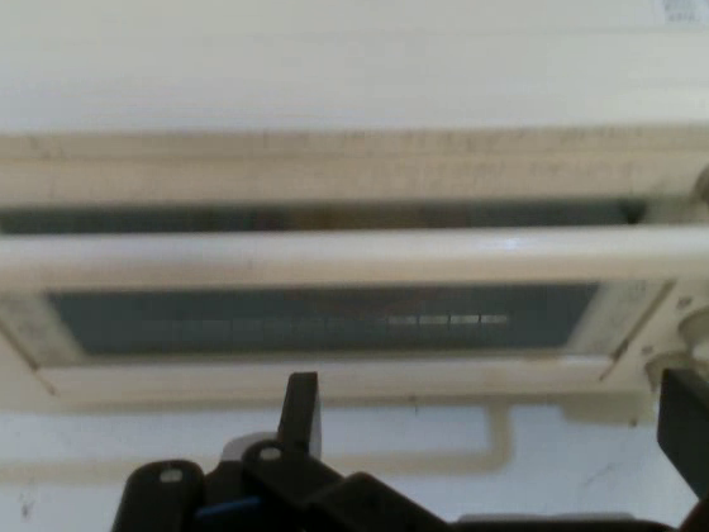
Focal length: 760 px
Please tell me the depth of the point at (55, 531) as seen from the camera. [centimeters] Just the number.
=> 52.8
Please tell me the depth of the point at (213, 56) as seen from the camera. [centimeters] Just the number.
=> 35.5
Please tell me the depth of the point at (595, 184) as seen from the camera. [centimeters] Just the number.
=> 37.0
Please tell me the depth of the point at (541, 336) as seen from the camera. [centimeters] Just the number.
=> 48.2
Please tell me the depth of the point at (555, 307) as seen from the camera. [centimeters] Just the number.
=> 44.9
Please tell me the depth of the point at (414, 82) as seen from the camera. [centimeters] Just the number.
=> 34.9
